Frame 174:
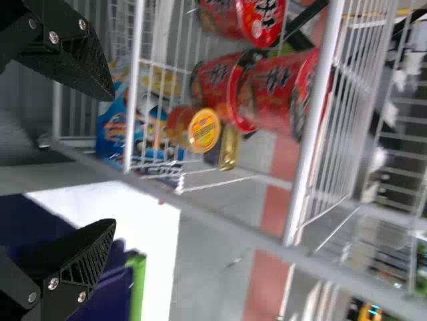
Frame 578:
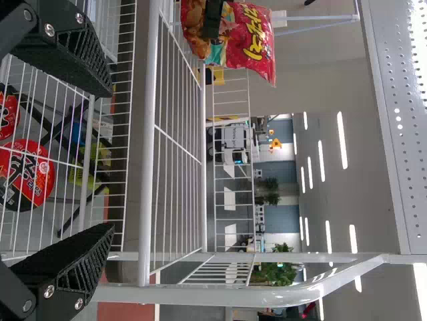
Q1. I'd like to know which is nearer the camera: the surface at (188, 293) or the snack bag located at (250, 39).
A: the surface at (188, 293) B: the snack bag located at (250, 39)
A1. A

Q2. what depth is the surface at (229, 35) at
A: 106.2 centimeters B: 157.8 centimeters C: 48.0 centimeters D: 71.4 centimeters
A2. C

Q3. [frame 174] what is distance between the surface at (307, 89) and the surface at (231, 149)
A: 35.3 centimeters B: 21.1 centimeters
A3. B

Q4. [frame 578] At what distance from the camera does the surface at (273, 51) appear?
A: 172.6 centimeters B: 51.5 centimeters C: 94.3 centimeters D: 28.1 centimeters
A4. B

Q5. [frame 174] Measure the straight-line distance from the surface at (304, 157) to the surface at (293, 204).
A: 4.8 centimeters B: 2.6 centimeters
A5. A

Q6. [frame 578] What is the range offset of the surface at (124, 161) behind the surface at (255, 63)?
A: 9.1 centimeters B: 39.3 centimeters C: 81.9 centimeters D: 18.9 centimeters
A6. A

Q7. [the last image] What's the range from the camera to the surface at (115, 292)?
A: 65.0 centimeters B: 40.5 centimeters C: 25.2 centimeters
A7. C

